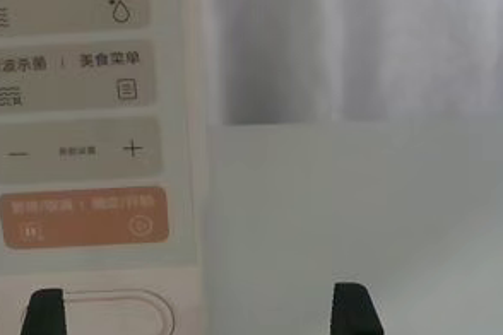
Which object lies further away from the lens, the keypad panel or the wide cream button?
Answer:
The wide cream button.
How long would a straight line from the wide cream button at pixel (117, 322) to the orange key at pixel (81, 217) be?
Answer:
4.8 cm.
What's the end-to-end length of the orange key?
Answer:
5.8 cm.
